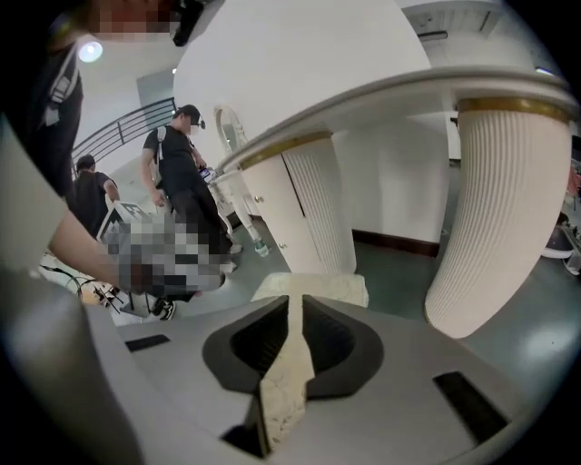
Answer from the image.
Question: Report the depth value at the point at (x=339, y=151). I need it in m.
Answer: 0.690 meters

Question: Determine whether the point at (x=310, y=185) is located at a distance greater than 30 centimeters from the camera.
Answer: Yes

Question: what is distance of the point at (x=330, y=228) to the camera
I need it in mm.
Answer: 523 millimeters

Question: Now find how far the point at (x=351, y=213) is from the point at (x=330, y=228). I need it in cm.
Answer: 43.5 centimeters

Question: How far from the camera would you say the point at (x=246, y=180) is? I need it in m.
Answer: 0.470 meters

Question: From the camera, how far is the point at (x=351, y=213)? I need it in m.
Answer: 0.870 meters

